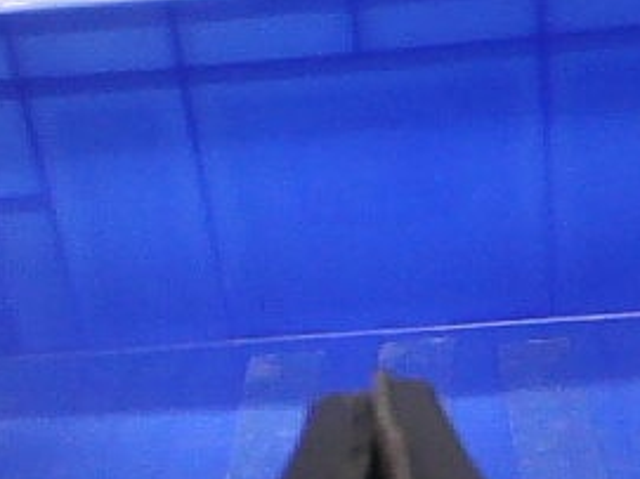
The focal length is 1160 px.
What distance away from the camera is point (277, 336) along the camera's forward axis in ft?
1.654

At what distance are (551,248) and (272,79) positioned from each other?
13.4cm

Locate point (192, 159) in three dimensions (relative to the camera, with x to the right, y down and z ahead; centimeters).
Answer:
(-5.1, -3.2, 46.4)

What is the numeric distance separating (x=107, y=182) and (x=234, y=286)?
2.72 inches

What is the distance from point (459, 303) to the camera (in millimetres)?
489

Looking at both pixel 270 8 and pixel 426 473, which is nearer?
pixel 426 473

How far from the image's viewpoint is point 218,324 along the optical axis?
504 mm

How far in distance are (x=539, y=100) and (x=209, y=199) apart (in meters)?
0.138

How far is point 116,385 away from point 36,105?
122 mm

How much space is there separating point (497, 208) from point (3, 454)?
0.216 metres

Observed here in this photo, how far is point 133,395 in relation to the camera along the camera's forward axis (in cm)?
48.7

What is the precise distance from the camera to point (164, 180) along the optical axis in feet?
1.542

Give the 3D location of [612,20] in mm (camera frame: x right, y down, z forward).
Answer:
(109, -82, 427)

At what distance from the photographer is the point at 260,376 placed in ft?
1.602

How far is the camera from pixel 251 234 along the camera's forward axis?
0.480 meters

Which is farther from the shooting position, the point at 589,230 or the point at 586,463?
the point at 589,230

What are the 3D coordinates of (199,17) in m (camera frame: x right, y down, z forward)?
(-0.046, -0.084, 0.436)

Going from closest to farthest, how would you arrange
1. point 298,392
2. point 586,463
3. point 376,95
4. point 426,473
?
point 426,473 → point 586,463 → point 376,95 → point 298,392

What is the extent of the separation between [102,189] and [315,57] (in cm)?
10.5

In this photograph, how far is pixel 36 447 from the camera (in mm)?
466

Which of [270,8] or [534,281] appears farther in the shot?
[534,281]

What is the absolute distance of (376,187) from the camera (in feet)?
1.525

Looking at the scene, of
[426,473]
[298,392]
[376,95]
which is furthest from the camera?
[298,392]
